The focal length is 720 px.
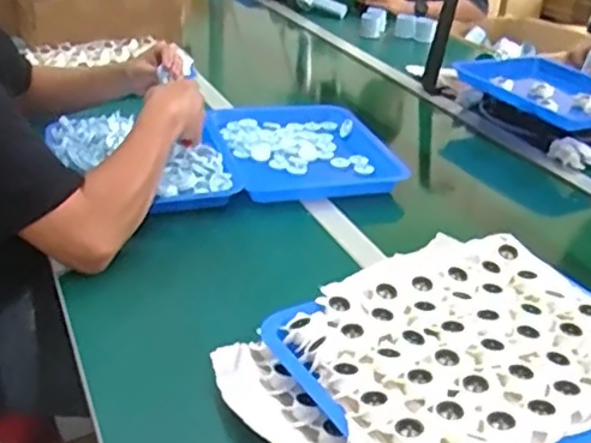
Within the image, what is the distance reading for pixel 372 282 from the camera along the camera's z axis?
718 mm

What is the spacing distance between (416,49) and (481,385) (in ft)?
5.116

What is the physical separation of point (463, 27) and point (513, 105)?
104.0 cm

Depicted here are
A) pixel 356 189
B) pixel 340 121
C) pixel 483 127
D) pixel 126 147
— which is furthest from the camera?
pixel 483 127

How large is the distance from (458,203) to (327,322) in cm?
95.2

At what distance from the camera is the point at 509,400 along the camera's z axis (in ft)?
1.914

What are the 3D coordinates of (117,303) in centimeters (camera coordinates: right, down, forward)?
(-23.1, 10.6, 94.5)

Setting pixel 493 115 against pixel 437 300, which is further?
pixel 493 115

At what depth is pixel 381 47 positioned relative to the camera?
2.060 metres

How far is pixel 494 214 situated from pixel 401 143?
1049 mm

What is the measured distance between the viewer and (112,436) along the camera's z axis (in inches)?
38.41

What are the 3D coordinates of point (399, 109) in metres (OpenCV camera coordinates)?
(0.389, -0.418, 2.687)

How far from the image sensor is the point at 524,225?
60.79 inches

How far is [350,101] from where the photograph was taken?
2.563m

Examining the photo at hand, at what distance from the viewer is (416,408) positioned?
22.42 inches

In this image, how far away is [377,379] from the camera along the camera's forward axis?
1.961ft

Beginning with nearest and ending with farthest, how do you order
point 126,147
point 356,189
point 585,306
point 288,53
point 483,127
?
point 585,306 < point 126,147 < point 356,189 < point 483,127 < point 288,53

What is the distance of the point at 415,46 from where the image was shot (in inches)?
78.99

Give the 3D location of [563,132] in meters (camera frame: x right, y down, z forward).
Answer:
(0.478, -0.158, 1.268)

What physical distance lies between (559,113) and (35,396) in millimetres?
991

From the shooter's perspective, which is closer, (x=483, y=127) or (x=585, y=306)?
(x=585, y=306)

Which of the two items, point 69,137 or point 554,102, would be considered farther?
point 554,102

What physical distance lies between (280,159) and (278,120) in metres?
0.180
